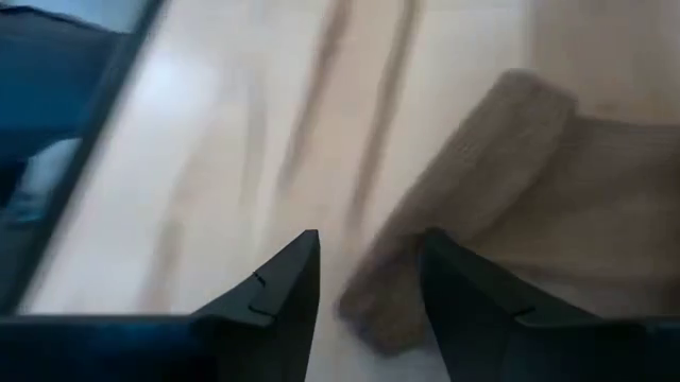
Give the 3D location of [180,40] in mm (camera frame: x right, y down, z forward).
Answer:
(-81, -76, 175)

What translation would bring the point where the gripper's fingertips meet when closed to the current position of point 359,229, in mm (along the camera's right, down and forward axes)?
(-3, -4, 11)

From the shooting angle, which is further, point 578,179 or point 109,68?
point 109,68

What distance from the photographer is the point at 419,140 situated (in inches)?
5.00

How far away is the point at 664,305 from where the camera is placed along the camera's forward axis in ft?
0.304

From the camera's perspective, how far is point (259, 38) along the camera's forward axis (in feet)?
0.534

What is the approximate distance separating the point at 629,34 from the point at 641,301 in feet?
0.311

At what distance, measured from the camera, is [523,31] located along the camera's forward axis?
13.4 centimetres

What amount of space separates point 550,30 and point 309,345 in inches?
5.57

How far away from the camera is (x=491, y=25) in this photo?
0.451ft

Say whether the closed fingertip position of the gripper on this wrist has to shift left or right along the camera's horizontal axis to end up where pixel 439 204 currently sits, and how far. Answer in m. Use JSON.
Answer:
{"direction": "right", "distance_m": 0.022}

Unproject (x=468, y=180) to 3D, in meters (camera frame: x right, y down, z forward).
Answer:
(0.041, -0.003, 0.109)

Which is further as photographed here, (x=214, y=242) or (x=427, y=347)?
(x=214, y=242)

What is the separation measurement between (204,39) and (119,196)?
3.39 inches

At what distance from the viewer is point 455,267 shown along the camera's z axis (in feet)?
0.260

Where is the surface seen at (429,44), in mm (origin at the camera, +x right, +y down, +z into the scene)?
(37, -60, 141)

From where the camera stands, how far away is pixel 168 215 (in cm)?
13.9

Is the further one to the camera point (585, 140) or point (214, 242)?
point (214, 242)

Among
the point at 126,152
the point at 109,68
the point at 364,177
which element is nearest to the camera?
the point at 364,177

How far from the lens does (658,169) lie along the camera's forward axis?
0.103m

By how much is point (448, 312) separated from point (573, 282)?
0.143 ft

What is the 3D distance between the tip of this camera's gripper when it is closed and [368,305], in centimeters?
1.8

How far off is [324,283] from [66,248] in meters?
0.115

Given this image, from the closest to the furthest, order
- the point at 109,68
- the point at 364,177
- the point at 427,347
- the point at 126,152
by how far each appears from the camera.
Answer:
the point at 427,347 < the point at 364,177 < the point at 126,152 < the point at 109,68

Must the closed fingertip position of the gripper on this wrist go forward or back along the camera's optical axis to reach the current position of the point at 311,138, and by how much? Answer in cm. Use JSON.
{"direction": "forward", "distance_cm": 2.8}

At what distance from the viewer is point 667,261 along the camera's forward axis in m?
0.096

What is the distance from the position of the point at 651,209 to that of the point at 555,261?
0.105 feet
